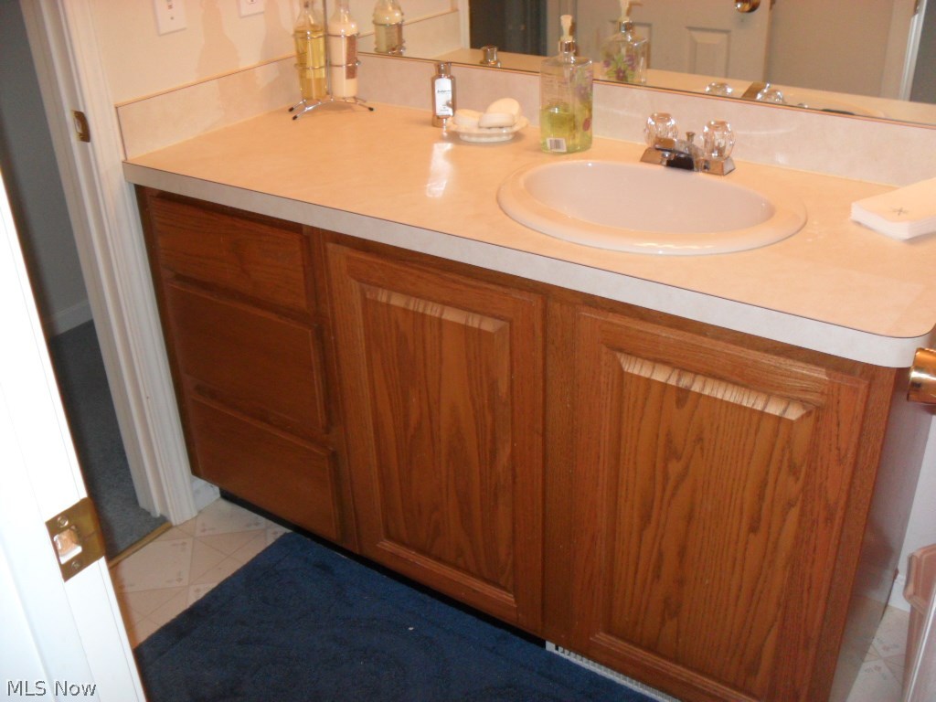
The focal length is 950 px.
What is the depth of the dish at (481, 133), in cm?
181.1
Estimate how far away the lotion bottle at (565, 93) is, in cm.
167.2
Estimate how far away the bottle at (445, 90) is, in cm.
185.4
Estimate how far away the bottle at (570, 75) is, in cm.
167.2
